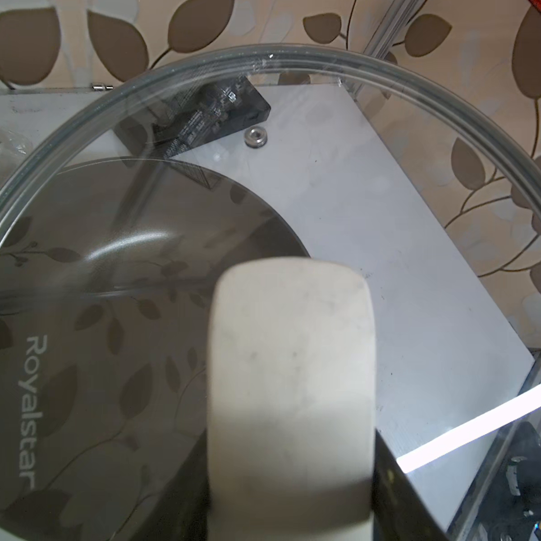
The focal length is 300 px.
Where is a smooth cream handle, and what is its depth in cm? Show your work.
Location: (291, 375)
Endpoints: (207, 398), (375, 398)
Apparent size = 375 - 207 = 168 px
Actual size ~ 4.0 cm
Distance = focal length * actual size / apparent size = 300 * 4.0 / 168 = 7.1 cm
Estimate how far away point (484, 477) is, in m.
0.435
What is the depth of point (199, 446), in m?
0.087
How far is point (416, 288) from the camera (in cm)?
54.1
